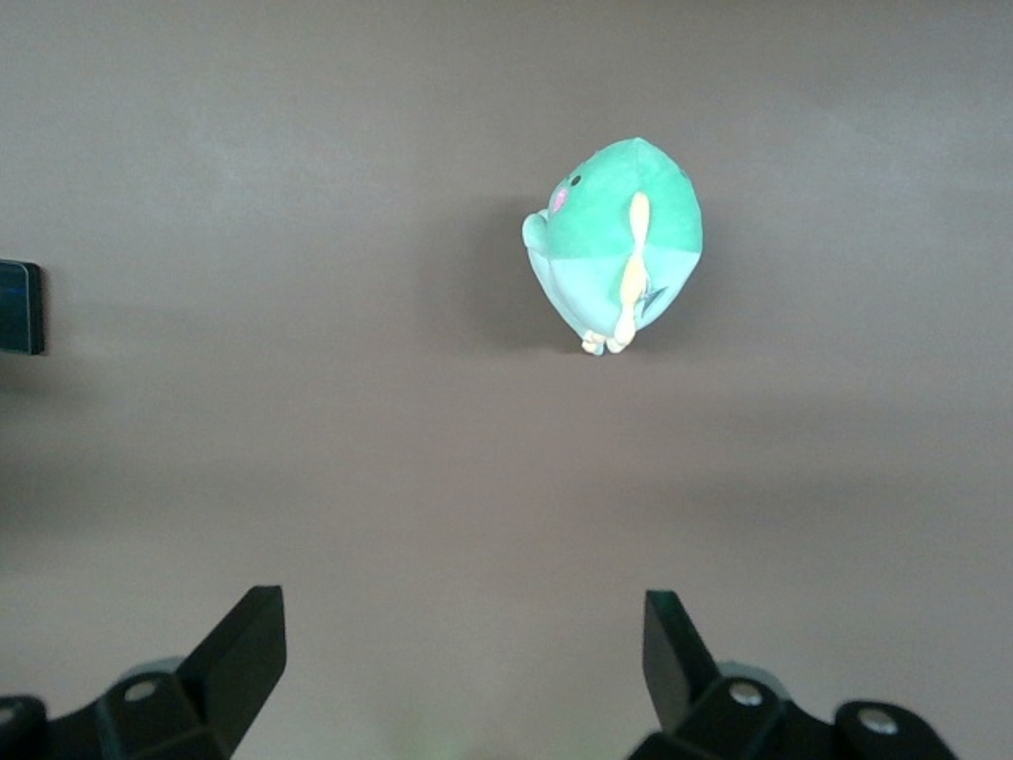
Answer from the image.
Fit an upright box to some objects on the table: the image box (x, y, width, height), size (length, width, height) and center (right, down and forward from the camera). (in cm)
- turquoise plush toy: [522, 138, 181, 217]; [11.8, 11.6, 17.3]; [7.8, -9.6, 46.4] cm

